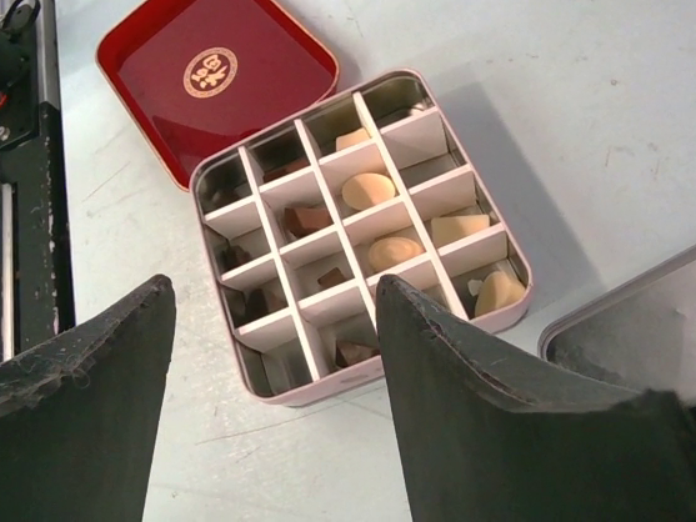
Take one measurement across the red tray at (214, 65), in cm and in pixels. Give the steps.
Actual size ≈ 17.4 cm
Edge pixels: (131, 114), (285, 11)
Size in the image = √((285 − 131)² + (114 − 11)²) = 185 px
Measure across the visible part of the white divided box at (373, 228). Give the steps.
Actual size ≈ 18.6 cm
Edge pixels: (218, 288), (484, 187)
Size in the image = √((484 − 218)² + (288 − 187)²) = 285 px
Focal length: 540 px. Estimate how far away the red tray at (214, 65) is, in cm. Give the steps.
Distance from the camera = focal length × actual size / size in the image = 540 × 17.4 / 185 = 50.8 cm
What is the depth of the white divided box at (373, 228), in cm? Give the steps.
Distance from the camera = focal length × actual size / size in the image = 540 × 18.6 / 285 = 35.2 cm
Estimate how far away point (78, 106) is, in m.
0.56
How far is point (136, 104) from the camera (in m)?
0.53
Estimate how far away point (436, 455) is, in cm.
9.4
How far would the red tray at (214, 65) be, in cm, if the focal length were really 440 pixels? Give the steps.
Distance from the camera = focal length × actual size / size in the image = 440 × 17.4 / 185 = 41.4 cm
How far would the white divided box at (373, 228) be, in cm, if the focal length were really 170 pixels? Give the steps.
Distance from the camera = focal length × actual size / size in the image = 170 × 18.6 / 285 = 11.1 cm
